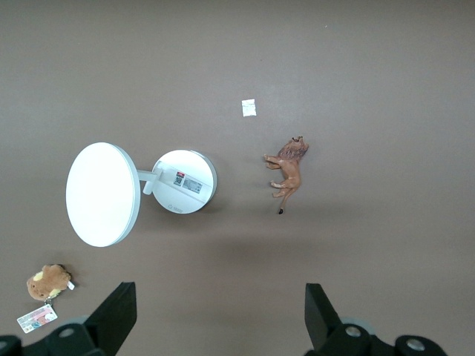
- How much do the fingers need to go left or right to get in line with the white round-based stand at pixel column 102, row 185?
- left: 5.6 in
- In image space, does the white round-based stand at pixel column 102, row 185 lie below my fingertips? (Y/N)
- N
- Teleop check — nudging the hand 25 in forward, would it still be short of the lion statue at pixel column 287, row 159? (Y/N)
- N
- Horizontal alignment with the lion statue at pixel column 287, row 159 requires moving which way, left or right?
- right
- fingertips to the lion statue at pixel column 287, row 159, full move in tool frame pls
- right: 3.8 in, up: 2.7 in, forward: 14.2 in
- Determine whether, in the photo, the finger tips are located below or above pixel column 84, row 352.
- above
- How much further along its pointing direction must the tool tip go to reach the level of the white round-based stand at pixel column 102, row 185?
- ~6.2 in
